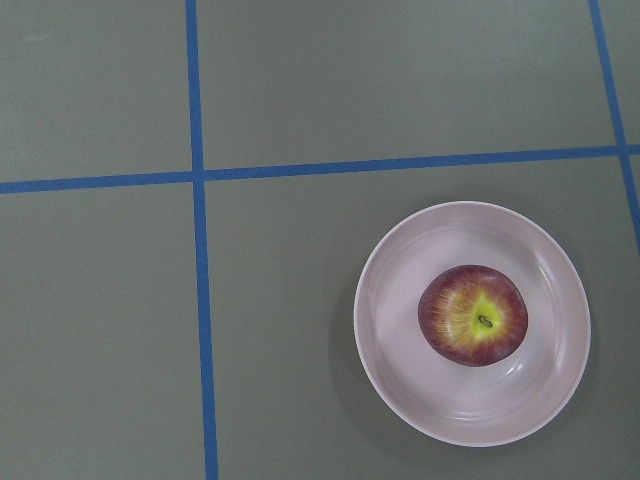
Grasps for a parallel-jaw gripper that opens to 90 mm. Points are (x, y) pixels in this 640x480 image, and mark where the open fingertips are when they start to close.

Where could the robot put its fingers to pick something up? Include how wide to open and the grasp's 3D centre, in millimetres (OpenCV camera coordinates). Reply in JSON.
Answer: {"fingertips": [[461, 258], [466, 373]], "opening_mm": 90, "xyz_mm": [114, 58, 368]}

